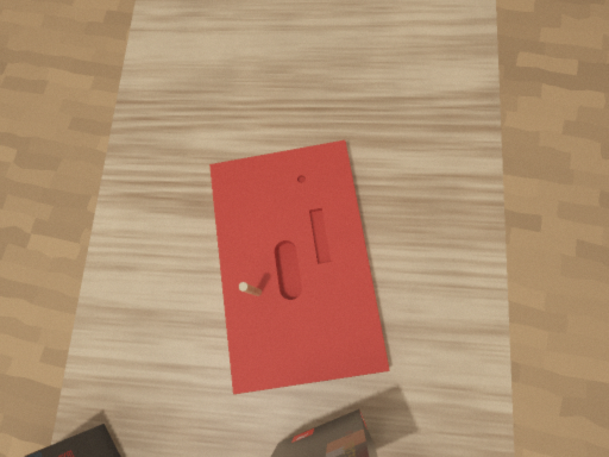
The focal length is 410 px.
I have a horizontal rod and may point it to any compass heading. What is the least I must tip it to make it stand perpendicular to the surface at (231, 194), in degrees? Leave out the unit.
90
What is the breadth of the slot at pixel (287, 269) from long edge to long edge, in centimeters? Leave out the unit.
1.5
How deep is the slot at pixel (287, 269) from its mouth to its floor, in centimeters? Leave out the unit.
1.2
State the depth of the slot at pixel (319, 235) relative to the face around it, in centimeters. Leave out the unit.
0.6
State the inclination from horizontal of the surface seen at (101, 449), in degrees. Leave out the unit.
90
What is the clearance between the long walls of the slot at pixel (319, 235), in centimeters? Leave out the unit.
0.9
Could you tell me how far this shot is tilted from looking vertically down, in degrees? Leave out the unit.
14
